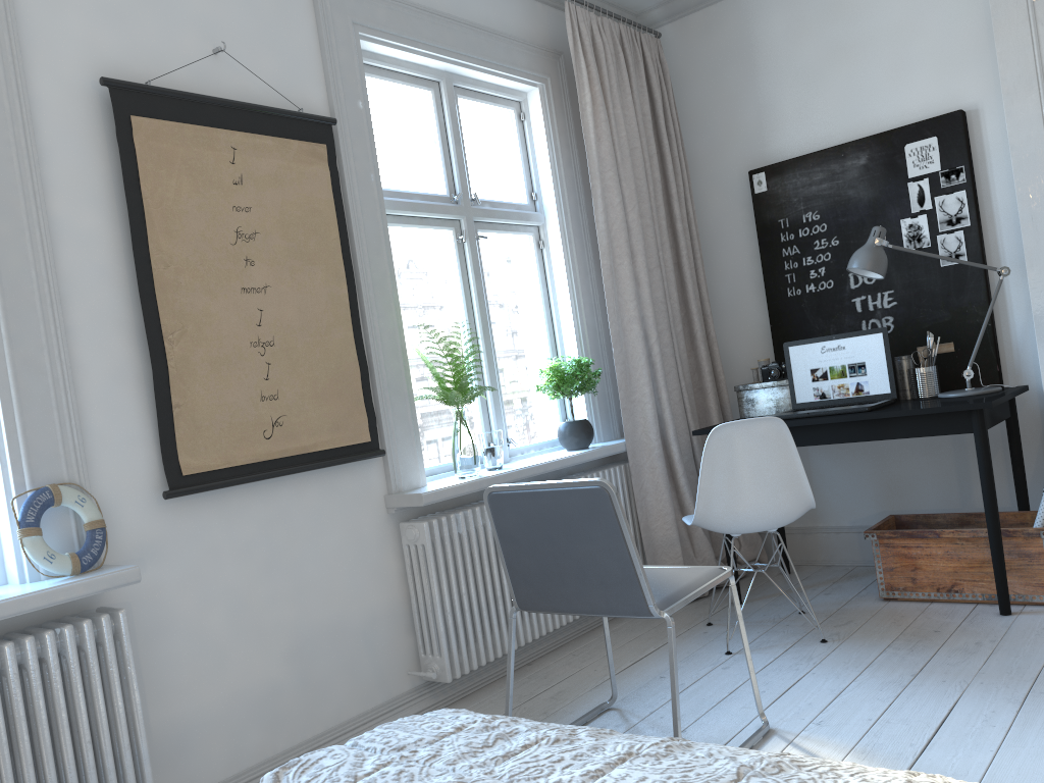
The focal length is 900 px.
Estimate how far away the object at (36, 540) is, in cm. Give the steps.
Edge pixels: (17, 530), (106, 529)
Actual size: about 21.5 cm
Apparent size = sqrt((106 - 17)^2 + (530 - 529)^2) = 89 px
Depth = focal length * actual size / apparent size = 900 * 21.5 / 89 = 217.4 cm
